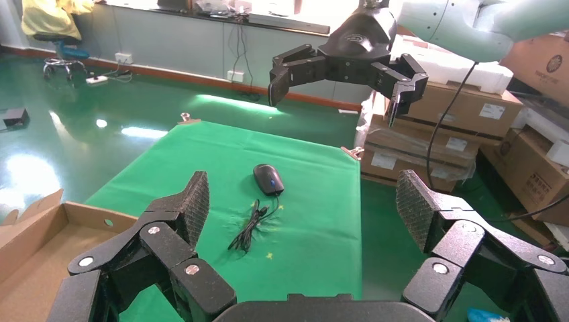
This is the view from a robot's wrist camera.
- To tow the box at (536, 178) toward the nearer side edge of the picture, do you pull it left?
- No.
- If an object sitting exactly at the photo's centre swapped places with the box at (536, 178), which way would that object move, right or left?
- Right.
